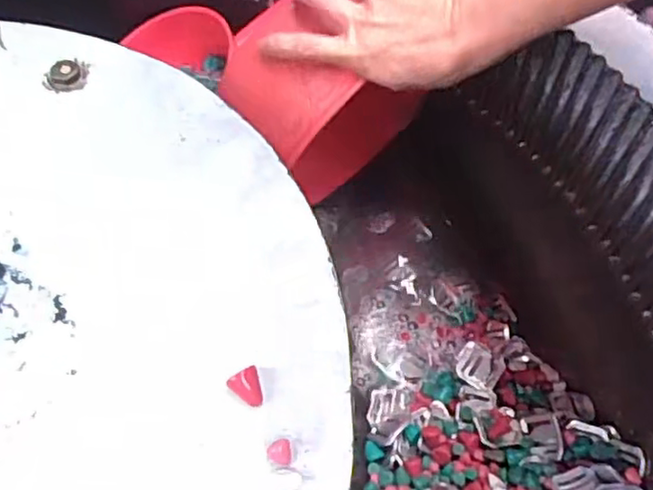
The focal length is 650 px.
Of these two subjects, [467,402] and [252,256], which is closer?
[252,256]

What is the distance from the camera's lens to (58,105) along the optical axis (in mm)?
371

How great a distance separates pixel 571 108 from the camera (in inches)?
17.96

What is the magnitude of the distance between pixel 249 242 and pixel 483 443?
0.904 feet

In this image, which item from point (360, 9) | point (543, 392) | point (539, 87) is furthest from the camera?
point (543, 392)

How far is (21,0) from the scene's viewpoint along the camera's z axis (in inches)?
24.52

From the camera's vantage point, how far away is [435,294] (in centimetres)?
59.5

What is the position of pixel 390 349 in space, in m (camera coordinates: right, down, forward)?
(0.056, 0.090, 0.563)

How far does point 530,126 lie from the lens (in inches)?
19.68

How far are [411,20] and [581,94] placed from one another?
5.11 inches

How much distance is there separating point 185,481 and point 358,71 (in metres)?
0.284

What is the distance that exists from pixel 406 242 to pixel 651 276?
246 mm

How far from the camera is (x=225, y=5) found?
2.064 feet

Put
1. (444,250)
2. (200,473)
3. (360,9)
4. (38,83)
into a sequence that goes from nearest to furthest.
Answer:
(200,473) < (38,83) < (360,9) < (444,250)

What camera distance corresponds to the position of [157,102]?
1.217ft

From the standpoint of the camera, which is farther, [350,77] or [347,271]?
[347,271]

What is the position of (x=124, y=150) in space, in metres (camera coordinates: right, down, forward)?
(-0.111, -0.052, 0.356)

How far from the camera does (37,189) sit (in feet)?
1.121

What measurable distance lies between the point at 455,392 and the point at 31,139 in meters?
0.368

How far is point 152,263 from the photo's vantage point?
31.9 cm

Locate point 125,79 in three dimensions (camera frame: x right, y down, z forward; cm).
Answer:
(-11.8, -9.7, 38.0)

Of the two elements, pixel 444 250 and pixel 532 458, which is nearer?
pixel 532 458

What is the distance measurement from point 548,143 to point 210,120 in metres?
0.267
